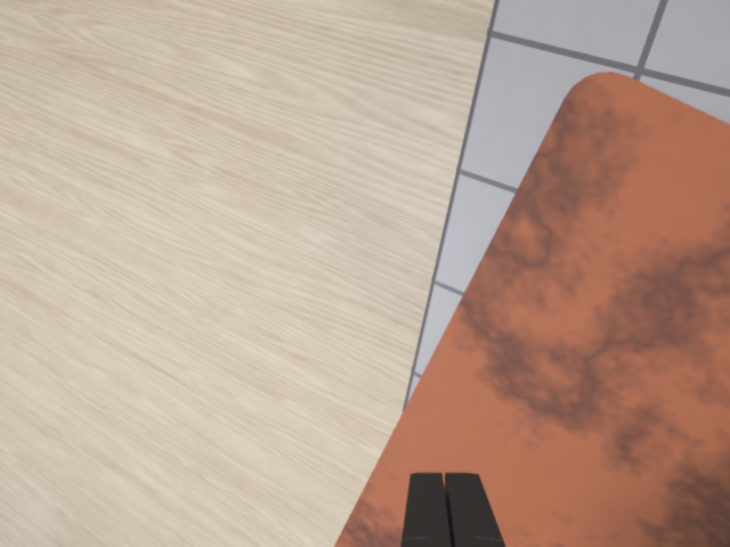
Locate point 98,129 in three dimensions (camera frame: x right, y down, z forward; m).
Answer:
(-0.532, -0.288, 1.283)

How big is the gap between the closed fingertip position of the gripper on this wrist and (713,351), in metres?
0.146

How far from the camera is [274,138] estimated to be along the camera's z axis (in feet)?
3.474

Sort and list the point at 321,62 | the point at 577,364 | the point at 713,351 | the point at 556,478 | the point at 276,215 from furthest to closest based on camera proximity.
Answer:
the point at 276,215 > the point at 321,62 > the point at 556,478 > the point at 577,364 > the point at 713,351

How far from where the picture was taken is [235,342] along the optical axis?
132.7 cm

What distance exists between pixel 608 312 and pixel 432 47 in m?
0.700

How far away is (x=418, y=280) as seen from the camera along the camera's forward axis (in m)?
1.022

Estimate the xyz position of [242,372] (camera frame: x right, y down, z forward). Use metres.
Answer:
(-0.258, 0.208, 1.355)

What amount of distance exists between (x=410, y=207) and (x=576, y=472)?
0.732 metres

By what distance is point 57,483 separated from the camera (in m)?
2.114

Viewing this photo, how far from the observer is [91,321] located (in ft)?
5.224

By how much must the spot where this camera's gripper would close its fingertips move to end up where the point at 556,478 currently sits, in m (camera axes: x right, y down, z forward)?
(0.067, 0.047, 0.158)

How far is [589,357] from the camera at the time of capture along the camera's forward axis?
243 mm

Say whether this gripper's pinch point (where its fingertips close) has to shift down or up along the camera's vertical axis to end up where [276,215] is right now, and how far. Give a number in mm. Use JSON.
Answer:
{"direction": "up", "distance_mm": 141}

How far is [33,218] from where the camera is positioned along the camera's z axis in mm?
1541

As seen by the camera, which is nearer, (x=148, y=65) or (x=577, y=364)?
(x=577, y=364)

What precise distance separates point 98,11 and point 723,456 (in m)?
1.227

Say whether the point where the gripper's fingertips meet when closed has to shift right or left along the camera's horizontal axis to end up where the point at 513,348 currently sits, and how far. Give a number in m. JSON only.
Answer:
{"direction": "right", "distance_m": 0.046}

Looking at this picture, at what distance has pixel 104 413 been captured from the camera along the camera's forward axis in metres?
1.749

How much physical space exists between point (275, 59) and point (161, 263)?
55.4 centimetres

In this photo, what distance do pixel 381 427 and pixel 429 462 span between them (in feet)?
2.997

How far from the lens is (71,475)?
2031 mm

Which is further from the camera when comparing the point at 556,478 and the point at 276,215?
the point at 276,215

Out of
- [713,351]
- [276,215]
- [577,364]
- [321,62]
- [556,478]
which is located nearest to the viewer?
[713,351]

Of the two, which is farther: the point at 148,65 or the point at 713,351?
the point at 148,65

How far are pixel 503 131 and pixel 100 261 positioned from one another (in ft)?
4.596

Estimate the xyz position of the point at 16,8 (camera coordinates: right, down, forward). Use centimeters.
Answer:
(-68.7, -52.3, 126.7)
